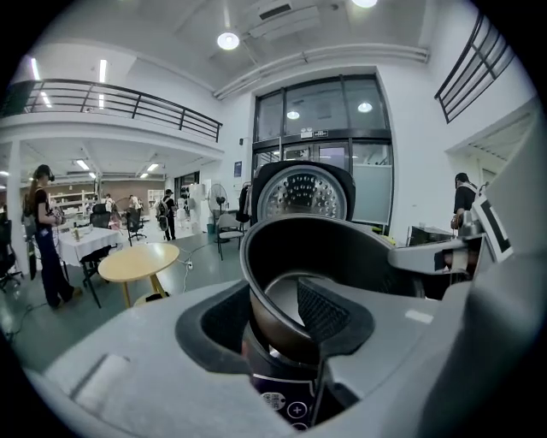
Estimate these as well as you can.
quick q: the spot at column 385, row 187 under 4 meters from the cam?
Yes.
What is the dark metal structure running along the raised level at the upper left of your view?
It is a railing along the edge of the upper floor.
How far do you reckon the spot at column 238, row 112 is from the spot at column 239, row 222? Reply in plain English.
Straight-line distance, the spot at column 238, row 112 to the spot at column 239, row 222: 3.46 meters.
Roughly how far is the spot at column 385, row 187 from the inner pot at column 342, row 249 in the actual scene? Answer in a sentence.
The Euclidean distance from the spot at column 385, row 187 to the inner pot at column 342, row 249 measures 3.02 meters.
Need the farther of the spot at column 220, row 225 and the inner pot at column 342, row 249 from the camera. Answer in a sentence.
Of the two, the spot at column 220, row 225 and the inner pot at column 342, row 249, the farther is the spot at column 220, row 225.
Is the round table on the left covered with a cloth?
No, the round table's top is bare.
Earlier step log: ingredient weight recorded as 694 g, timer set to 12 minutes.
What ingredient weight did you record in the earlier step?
The recorded ingredient weight was 694 g.
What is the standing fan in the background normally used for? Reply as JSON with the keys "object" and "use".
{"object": "standing fan", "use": "moving air to cool people or a room"}
